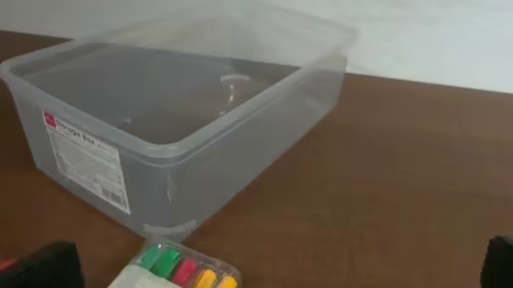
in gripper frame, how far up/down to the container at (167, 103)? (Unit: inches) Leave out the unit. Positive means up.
-5.4

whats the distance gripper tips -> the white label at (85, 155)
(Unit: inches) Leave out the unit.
9.5

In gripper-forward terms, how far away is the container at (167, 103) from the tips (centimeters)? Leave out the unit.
37.6

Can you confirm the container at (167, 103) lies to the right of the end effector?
no

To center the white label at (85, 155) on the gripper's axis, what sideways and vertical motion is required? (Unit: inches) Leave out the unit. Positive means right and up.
(-5.4, -3.3)

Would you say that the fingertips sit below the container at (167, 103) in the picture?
yes

